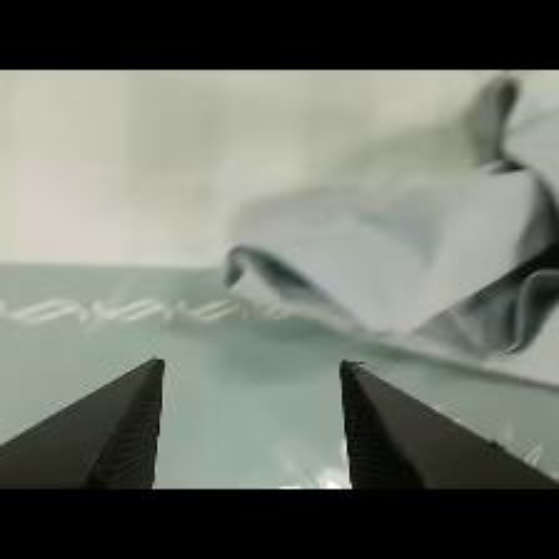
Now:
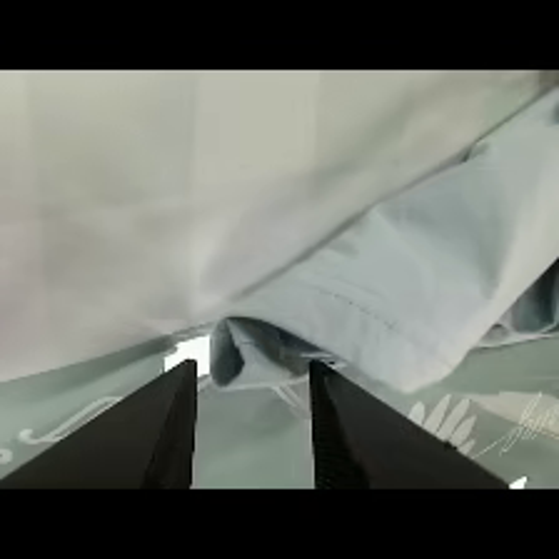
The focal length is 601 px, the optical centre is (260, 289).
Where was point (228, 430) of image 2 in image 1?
[211, 368]
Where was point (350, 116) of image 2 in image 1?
[304, 153]
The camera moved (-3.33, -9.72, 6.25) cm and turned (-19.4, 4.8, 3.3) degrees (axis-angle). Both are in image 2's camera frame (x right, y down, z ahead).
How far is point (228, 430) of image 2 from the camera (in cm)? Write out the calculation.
Match in image 1: (211, 368)
Lens distortion: small
Corrected for the turn = (211, 368) rotated by (19.4, -4.8, -3.3) degrees = (157, 166)
Shift in y = 166 - 430 = -264 px
Pixels from centre = 166 - 289 = -123 px
Depth = (focal length * move down - pixels from centre * move ahead) / shift = (601 * (-9.72) - (-123) * 6.25) / (-264) = (-5841.72 - (-768.75)) / (-264) = -5072.97 / (-264) = 19.2 cm
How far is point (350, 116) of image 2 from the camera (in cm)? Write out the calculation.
Match in image 1: (304, 153)
Lens distortion: small
Corrected for the turn = (304, 153) rotated by (19.4, -4.8, -3.3) degrees = (240, -89)
Shift in y = -89 - 116 = -205 px
Pixels from centre = -89 - 289 = -378 px
Depth = (focal length * move down - pixels from centre * move ahead) / shift = (601 * (-9.72) - (-378) * 6.25) / (-205) = (-5841.72 - (-2362.5)) / (-205) = -3479.22 / (-205) = 17.0 cm
